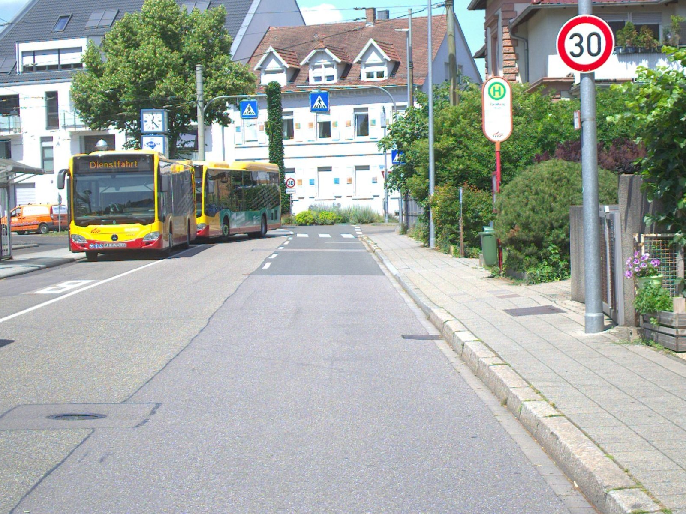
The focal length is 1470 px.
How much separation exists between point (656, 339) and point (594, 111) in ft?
92.1

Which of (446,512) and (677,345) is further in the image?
(677,345)

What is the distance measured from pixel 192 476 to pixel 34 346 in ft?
28.1

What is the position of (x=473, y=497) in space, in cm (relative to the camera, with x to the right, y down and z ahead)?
(72, 132, 813)

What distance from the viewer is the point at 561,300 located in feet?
65.6

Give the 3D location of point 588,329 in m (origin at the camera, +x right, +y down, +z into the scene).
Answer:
(2.72, 0.79, 16.28)

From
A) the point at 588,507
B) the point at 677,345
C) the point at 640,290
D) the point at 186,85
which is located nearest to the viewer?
the point at 588,507

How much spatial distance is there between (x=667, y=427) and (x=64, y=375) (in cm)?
637

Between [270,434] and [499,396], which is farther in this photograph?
[499,396]

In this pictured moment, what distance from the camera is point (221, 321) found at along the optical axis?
20121 mm

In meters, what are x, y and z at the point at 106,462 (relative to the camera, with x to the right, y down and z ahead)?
(-1.45, 1.25, 9.01)

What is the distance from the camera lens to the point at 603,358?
13.7 m

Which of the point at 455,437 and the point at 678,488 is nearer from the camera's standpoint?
the point at 678,488

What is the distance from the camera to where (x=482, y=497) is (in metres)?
8.00

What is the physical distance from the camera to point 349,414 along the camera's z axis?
1124 cm

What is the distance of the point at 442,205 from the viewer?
42.5 m

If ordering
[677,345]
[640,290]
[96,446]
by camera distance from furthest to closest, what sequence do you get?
[640,290] → [677,345] → [96,446]

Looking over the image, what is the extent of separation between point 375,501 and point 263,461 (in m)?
1.51

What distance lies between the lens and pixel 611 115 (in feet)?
135

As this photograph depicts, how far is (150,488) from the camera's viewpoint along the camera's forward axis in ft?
26.8

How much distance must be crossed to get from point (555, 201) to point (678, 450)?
15988mm

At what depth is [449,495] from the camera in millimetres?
8103

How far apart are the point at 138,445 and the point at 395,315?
11768 millimetres
